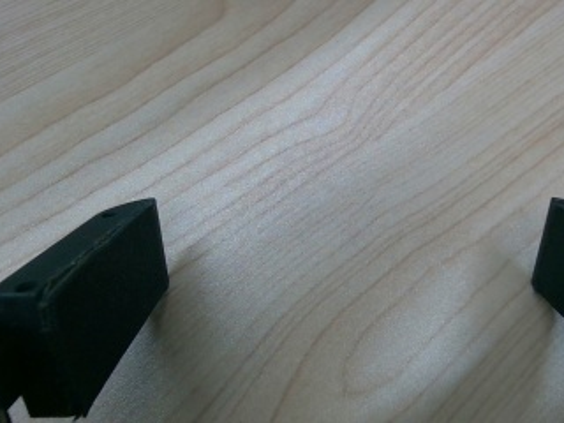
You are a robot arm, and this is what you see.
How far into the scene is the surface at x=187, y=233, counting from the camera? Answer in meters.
0.073
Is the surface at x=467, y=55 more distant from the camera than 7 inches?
No
